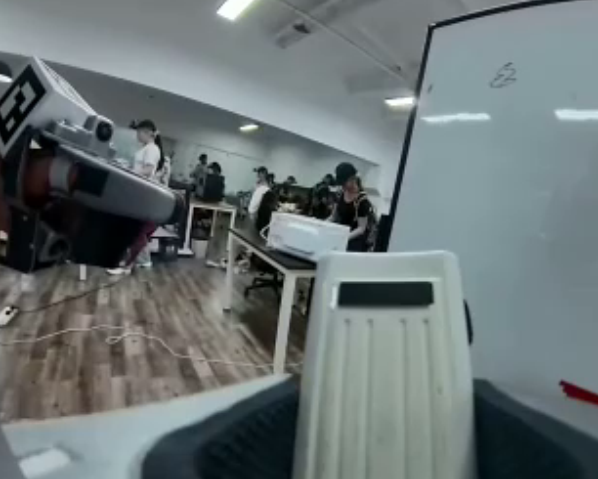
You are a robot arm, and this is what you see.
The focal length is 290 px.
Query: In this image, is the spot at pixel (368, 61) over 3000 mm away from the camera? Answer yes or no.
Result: yes
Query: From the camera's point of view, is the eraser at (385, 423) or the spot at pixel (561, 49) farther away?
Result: spot at pixel (561, 49)
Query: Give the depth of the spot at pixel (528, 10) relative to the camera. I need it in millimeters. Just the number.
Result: 438
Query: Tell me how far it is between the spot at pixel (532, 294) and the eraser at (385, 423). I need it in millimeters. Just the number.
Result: 542
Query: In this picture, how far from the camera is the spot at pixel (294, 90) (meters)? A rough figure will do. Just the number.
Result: 4.70
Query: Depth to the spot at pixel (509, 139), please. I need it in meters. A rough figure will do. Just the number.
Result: 0.49
